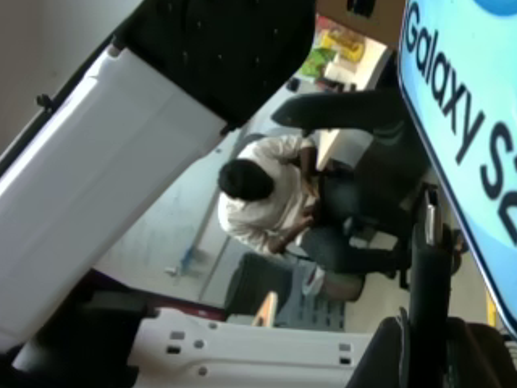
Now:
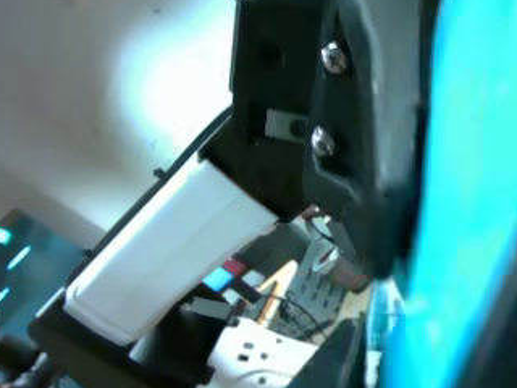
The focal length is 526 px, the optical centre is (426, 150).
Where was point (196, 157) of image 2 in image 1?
moved
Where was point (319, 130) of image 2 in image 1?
moved
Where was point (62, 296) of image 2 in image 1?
moved
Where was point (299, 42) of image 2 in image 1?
moved
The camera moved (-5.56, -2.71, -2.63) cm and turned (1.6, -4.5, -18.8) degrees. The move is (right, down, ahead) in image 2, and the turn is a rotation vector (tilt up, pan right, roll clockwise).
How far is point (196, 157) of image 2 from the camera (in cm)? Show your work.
Match in image 1: it moved, so can't triangulate
Estimated depth ≈ 25.7 cm
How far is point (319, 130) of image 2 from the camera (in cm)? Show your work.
Match in image 1: it moved, so can't triangulate
Estimated depth ≈ 12.3 cm
